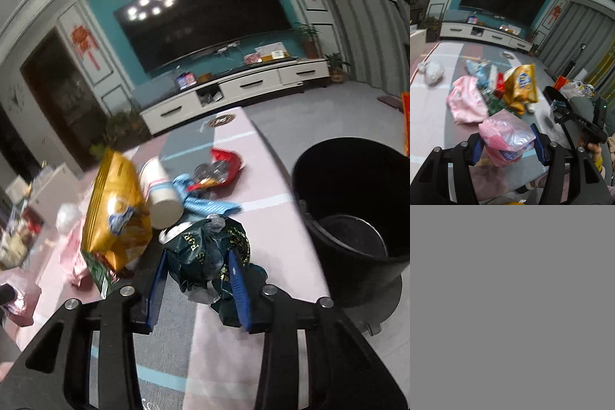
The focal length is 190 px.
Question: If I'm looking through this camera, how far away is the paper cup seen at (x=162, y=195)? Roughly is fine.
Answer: ~0.24 metres

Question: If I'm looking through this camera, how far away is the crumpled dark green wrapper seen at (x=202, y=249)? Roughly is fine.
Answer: ~0.10 metres

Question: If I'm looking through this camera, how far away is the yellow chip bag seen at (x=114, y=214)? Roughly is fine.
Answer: ~0.18 metres

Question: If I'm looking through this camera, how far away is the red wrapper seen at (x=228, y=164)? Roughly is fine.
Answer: ~0.26 metres

